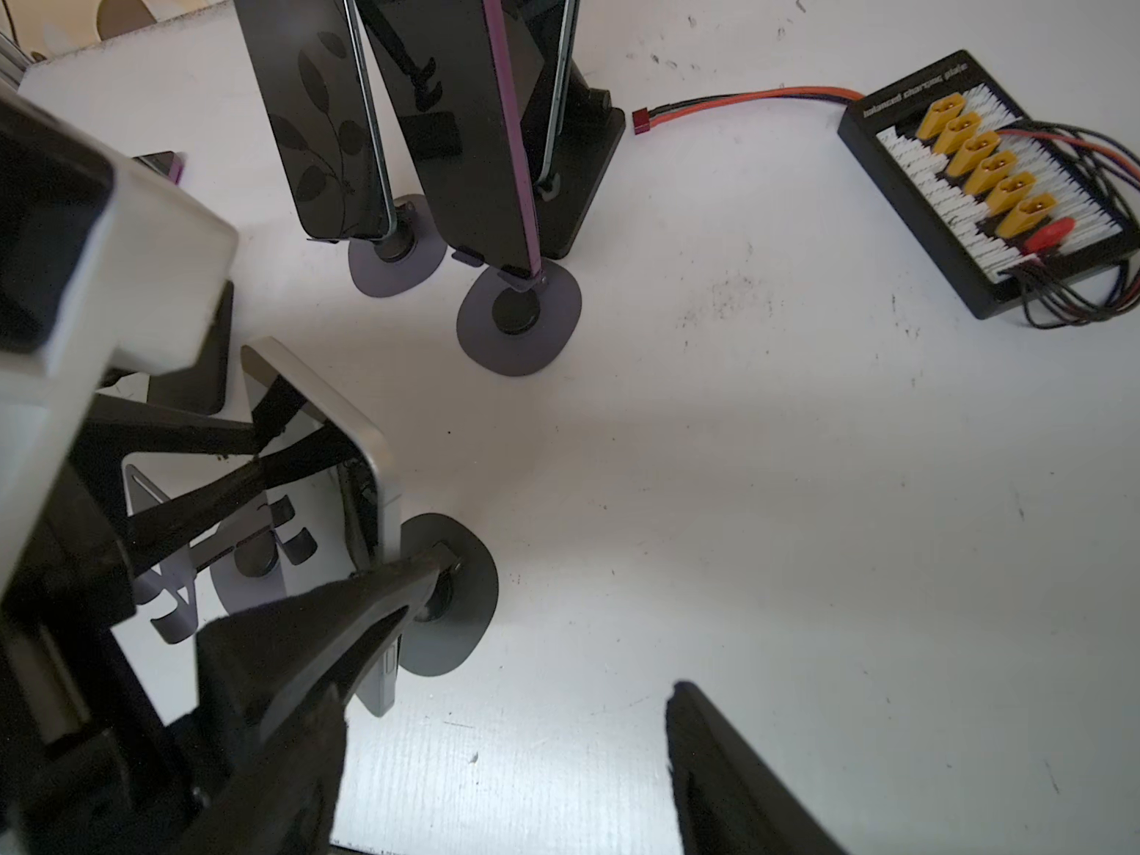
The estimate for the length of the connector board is fourteen centimetres.
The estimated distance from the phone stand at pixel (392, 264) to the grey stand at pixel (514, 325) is twelve centimetres.
